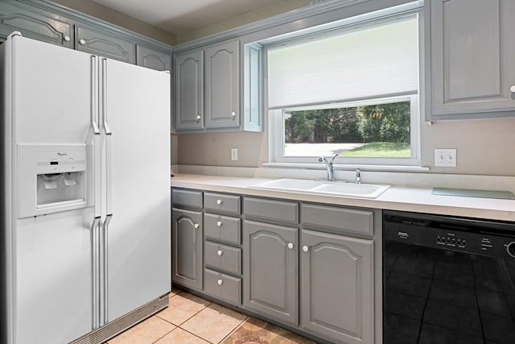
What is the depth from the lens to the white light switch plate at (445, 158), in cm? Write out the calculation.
Opposite edges: (434, 158), (456, 158)
Real size parallel to the image plane ≈ 14.1 cm
Size in the image = 456 - 434 = 22 px
Focal length ≈ 310 px
Depth = focal length · real size / size in the image = 310 · 14.1 / 22 = 198.7 cm
